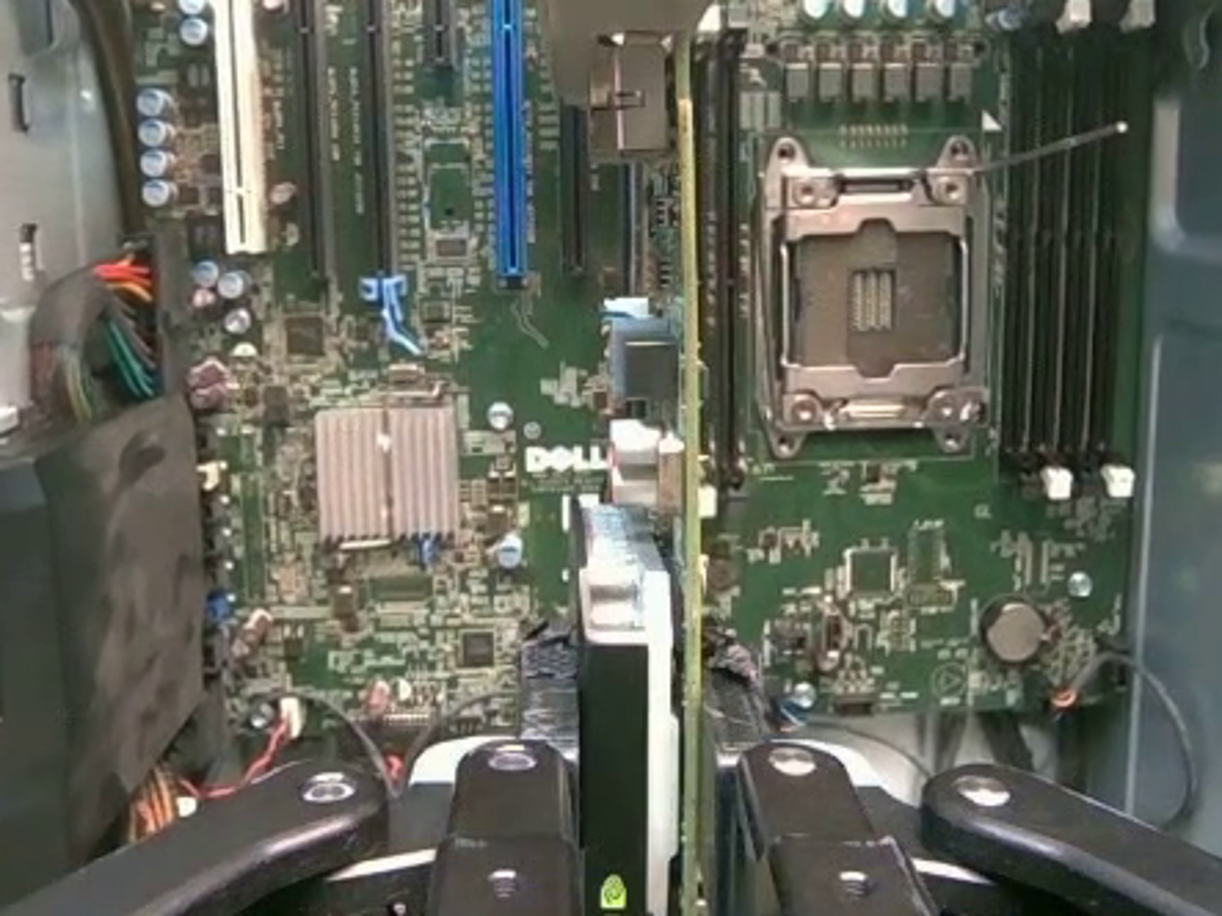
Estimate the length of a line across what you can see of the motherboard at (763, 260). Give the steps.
Actual span: about 30.7 cm
Endpoints: (187, 321), (1144, 220)
Apparent span = sqrt((1144 - 187)^2 + (321 - 220)^2) = 962 px
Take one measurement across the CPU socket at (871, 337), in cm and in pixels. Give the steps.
Actual span: about 8.3 cm
Endpoints: (871, 169), (871, 429)
Apparent span = 429 - 169 = 260 px
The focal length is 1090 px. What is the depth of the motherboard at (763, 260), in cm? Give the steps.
Depth = focal length * actual span / apparent span = 1090 * 30.7 / 962 = 34.8 cm
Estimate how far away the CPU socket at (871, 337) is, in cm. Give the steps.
Depth = focal length * actual span / apparent span = 1090 * 8.3 / 260 = 34.8 cm
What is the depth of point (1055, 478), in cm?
34.5
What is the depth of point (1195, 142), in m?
0.33
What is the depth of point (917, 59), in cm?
34.0
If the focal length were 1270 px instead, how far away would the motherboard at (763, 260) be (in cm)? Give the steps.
Depth = focal length * actual span / apparent span = 1270 * 30.7 / 962 = 40.5 cm
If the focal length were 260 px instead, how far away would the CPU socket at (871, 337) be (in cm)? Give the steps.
Depth = focal length * actual span / apparent span = 260 * 8.3 / 260 = 8.3 cm
